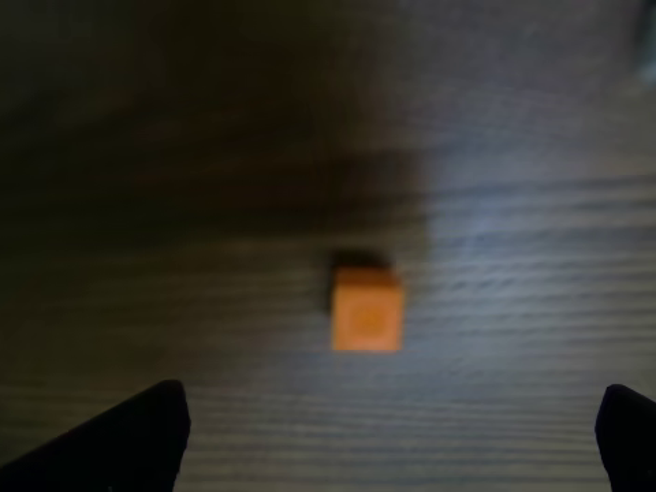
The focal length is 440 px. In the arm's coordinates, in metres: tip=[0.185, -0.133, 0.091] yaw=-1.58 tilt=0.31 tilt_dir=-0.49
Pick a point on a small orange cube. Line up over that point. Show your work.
Small orange cube: pixel (366, 293)
Where the gripper would land: (363, 299)
Gap right in the image ≈ 0.002 m
Gap up in the image ≈ 0.002 m
Image right, in the arm's axes = (cos(yaw), sin(yaw)) = (cos(-1.58), sin(-1.58)) = (-0.009, -1.000)
Image up, in the arm's axes = (-sin(yaw), cos(yaw)) = (1.000, -0.009)
Move = gap right × image right + gap up × image up = 0.002 × (-0.009, -1.000) + 0.002 × (1.000, -0.009) = (0.002, -0.002) m
Target = tip + move = (0.185, -0.133) + (0.002, -0.002) = (0.187, -0.135) m
Distance to move = √(0.002² + (-0.002)²) = 0.003 m
Already lined up (within 0.02 m)? 0.003 < 0.02, so yes
